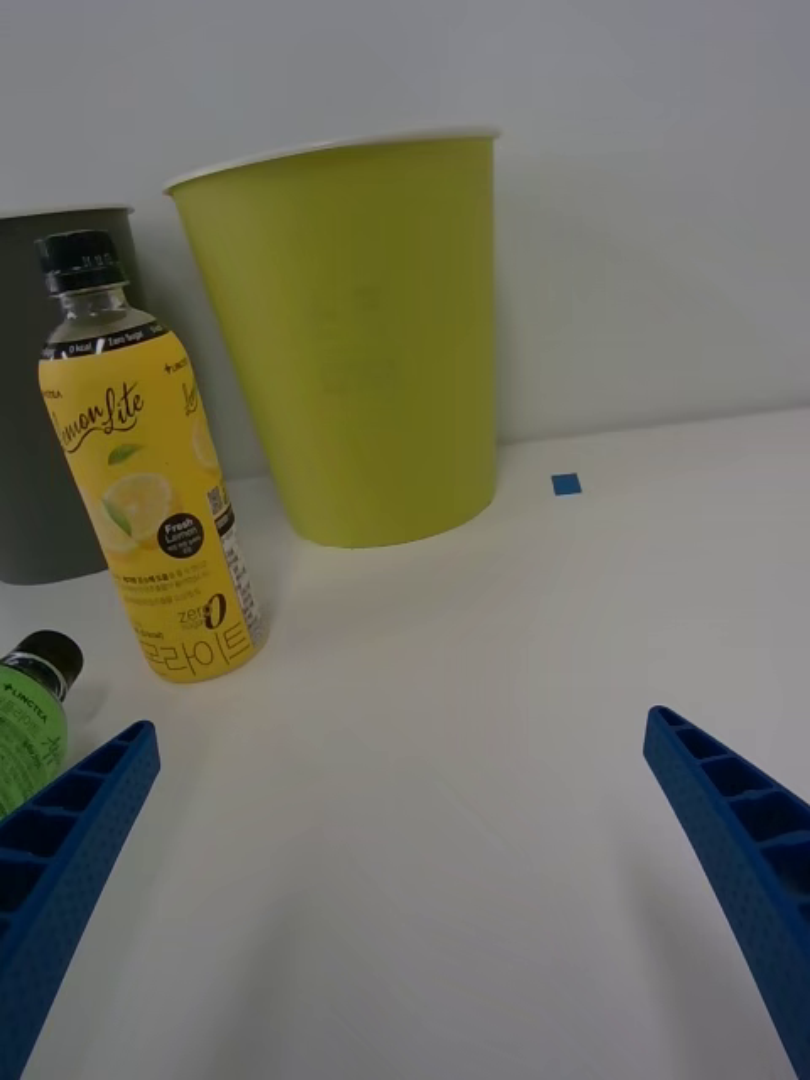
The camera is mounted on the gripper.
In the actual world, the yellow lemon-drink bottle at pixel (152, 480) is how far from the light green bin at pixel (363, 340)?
Approx. 0.148 m
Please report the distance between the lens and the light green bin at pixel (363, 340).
Approx. 0.370 m
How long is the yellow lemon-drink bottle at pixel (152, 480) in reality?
Approx. 0.207 m
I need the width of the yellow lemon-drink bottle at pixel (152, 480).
Approx. 0.062 m
